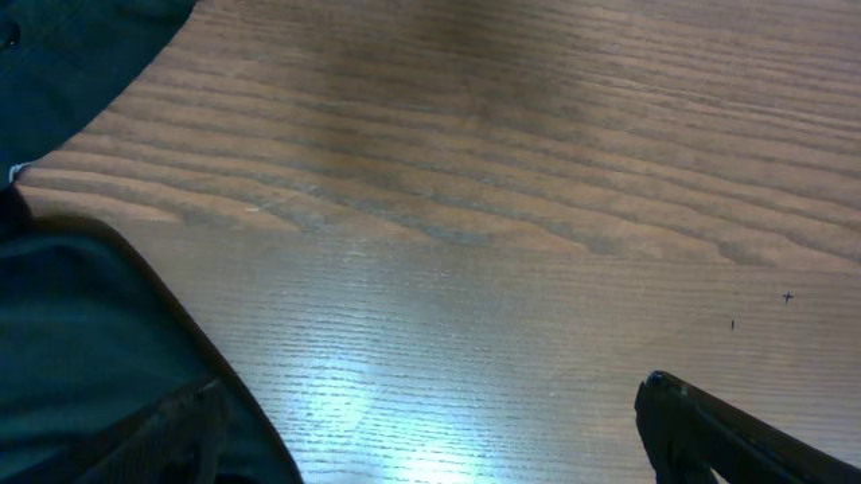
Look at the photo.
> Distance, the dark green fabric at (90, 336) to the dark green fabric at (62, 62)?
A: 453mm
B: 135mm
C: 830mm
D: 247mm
B
